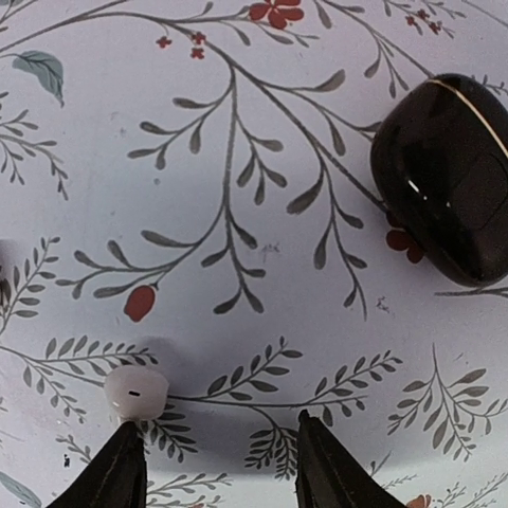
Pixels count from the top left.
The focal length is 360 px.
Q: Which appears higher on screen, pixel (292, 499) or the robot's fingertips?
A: the robot's fingertips
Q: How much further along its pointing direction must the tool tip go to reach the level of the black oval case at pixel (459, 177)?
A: about 0.3 in
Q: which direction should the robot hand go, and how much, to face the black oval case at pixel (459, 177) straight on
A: 2.2 in to the right / 2.9 in up
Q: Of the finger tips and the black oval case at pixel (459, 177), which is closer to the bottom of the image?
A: the finger tips
